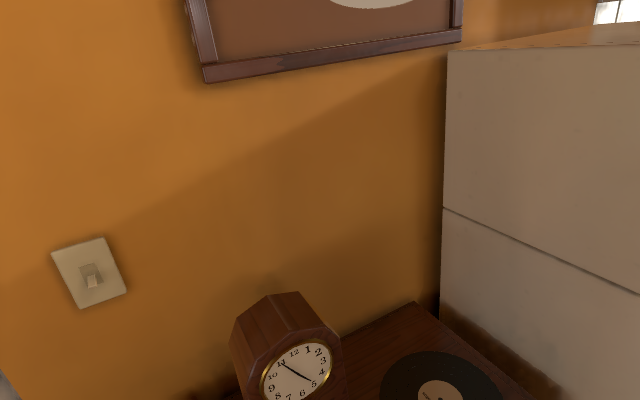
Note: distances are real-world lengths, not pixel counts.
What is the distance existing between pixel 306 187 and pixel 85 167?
38.2 centimetres

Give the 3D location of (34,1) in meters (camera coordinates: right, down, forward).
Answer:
(-0.364, -0.253, 0.452)

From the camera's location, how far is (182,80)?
1.840ft

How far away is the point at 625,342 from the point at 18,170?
99.1 centimetres

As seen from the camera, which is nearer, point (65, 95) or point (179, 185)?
point (65, 95)

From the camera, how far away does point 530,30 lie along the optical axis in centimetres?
89.5

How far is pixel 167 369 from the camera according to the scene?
71.7 cm

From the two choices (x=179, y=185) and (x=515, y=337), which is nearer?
(x=179, y=185)

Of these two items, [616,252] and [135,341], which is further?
[135,341]

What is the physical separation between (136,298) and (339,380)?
39.4cm

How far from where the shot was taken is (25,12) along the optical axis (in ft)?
1.482

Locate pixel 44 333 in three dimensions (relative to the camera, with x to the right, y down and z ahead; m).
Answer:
(-0.455, 0.220, 0.586)

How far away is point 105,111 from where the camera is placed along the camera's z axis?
526mm

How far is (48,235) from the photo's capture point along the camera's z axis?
0.543 meters

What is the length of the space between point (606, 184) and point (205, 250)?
0.687 m

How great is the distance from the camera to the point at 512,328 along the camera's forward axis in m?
0.815

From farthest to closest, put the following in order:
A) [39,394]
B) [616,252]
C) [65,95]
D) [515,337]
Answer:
[515,337] > [39,394] > [616,252] > [65,95]

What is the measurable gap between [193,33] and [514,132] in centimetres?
58.4

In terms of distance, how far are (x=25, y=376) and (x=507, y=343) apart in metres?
0.972

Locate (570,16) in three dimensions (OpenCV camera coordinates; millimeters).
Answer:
(671, -491, 950)

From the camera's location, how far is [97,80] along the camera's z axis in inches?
20.06

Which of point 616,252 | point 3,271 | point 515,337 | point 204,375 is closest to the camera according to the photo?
point 3,271

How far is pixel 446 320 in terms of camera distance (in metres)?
1.028
